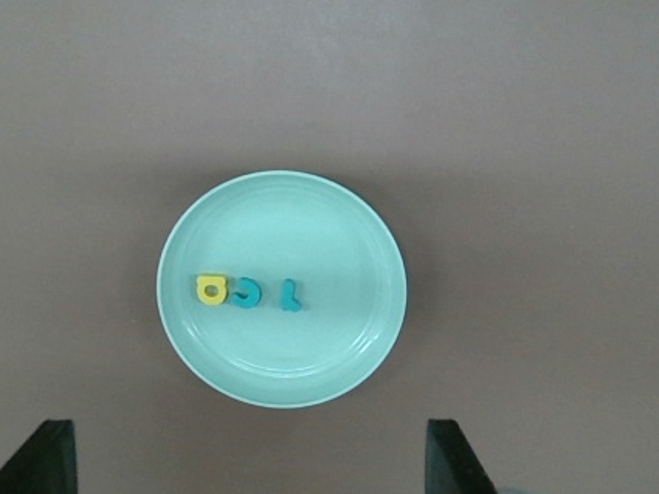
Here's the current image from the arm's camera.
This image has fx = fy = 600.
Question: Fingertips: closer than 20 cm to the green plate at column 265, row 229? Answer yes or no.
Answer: No

